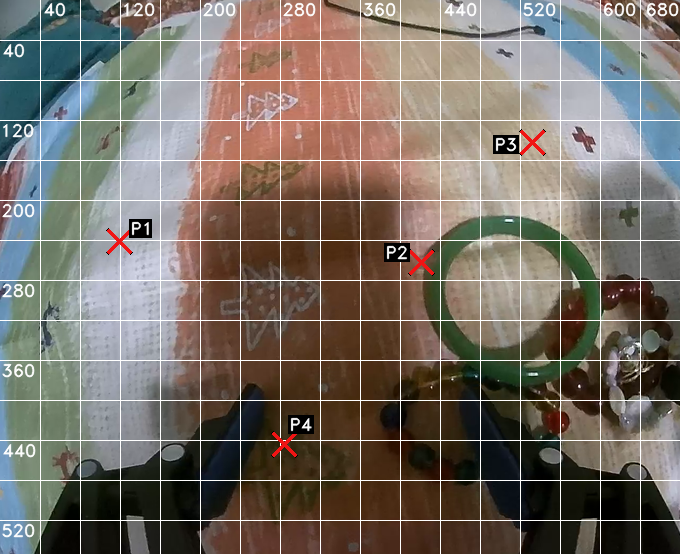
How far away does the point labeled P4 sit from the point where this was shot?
Roughly 10.3 cm.
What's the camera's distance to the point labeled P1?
Roughly 14.6 cm.
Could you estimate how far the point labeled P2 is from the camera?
Roughly 12.8 cm.
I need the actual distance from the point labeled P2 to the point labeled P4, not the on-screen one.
Roughly 8.7 cm.
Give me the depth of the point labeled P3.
Roughly 14.7 cm.
